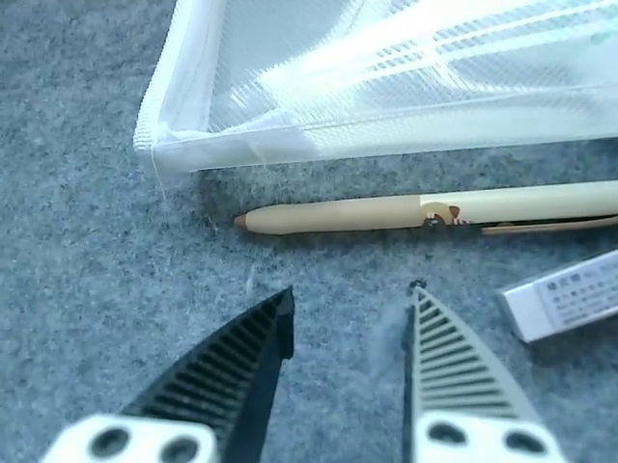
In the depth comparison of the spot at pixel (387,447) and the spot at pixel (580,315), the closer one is the spot at pixel (580,315).
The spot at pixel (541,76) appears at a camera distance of 14.3 centimetres.
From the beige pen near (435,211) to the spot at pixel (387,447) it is 7.7 centimetres.
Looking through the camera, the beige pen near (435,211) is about 14.0 centimetres away.
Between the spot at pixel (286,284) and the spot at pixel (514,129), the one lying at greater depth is the spot at pixel (286,284).
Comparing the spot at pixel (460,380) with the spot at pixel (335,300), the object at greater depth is the spot at pixel (335,300).
